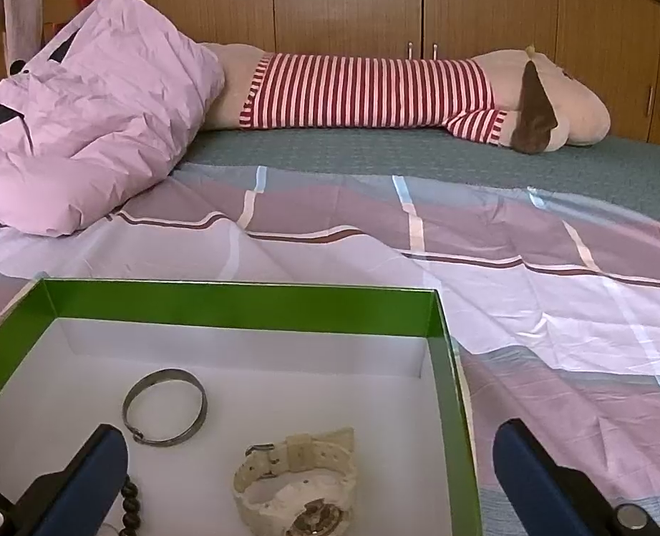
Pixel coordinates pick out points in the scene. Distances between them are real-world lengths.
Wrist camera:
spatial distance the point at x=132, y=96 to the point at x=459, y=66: 67 cm
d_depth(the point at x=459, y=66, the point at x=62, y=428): 63 cm
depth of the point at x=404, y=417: 26 cm
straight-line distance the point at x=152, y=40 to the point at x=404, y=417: 74 cm
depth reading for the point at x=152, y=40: 66 cm
